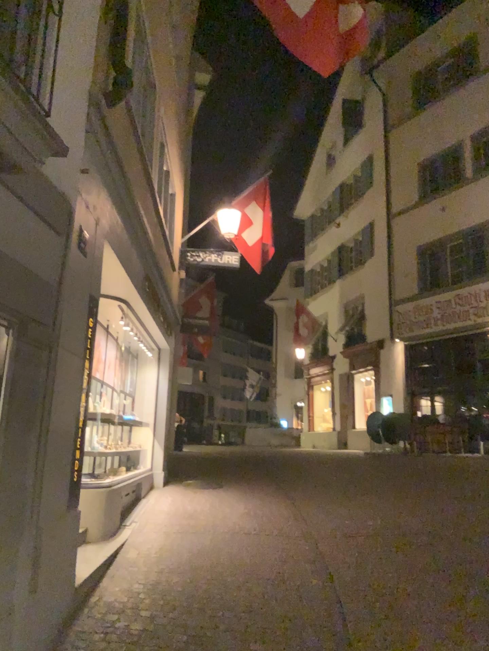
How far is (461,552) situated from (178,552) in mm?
2545

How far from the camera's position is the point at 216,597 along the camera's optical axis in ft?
12.8

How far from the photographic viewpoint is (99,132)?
3928 mm

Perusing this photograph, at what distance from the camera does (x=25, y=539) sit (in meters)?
2.77

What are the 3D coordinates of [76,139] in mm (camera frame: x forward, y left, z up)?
(3301, 1013, 1085)

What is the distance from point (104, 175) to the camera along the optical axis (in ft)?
13.7

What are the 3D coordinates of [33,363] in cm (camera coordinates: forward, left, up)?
(285, 110, -24)

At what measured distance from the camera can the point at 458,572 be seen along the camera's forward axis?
4.47 metres

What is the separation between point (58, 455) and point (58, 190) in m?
1.54

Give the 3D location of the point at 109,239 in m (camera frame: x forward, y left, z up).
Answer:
(4.63, 1.14, 0.68)

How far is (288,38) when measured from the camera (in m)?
3.86

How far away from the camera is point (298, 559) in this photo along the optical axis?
4781mm

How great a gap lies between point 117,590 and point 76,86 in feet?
11.3

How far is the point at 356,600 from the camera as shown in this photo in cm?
400

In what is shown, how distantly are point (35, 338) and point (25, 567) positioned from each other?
1174 mm

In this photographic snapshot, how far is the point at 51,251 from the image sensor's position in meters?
3.00
